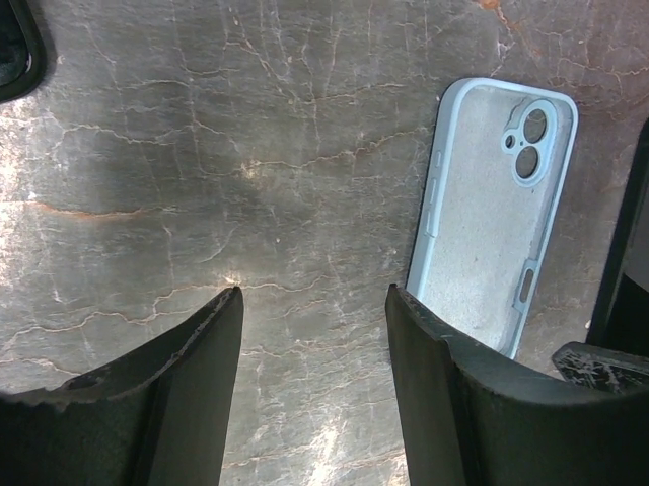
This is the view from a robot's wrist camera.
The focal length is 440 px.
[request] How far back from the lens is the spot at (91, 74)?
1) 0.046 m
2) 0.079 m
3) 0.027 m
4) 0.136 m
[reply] 4
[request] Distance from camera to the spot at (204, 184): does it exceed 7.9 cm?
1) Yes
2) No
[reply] 1
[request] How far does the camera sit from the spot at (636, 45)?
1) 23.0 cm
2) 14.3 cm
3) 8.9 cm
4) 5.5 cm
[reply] 1
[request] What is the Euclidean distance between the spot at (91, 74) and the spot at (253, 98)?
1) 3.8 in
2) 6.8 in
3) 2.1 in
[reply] 3
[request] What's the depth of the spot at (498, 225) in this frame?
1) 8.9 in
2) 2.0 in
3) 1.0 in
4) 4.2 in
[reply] 1
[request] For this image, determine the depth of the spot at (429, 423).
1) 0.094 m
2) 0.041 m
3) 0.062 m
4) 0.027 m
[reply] 1
